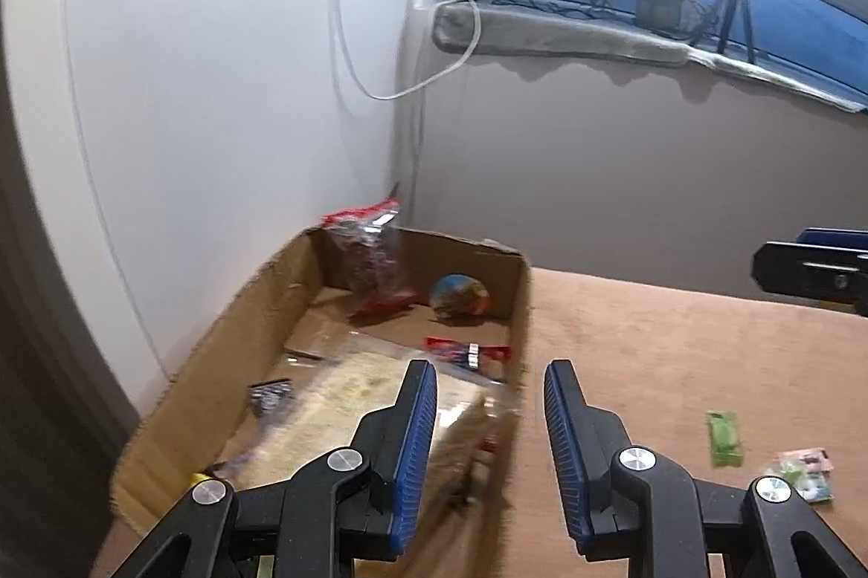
Input: Check whether the small sweet at (460, 296) measures more than 0.07 m from side to side.
Output: No
Input: The cardboard box at (298, 300) is how far from the camera? Use metres.
Output: 0.315
Input: Give me the range from the camera to the green snack packet. Use metres.
Output: 0.277
